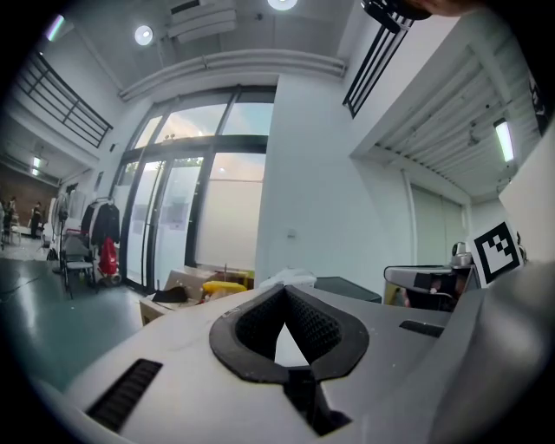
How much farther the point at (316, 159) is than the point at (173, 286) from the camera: 0.56 meters.
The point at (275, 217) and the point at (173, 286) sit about 1.32 meters from each other.
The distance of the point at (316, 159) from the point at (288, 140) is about 0.46 meters.
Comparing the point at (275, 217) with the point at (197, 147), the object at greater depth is the point at (197, 147).
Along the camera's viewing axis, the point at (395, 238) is 1.52 meters out.
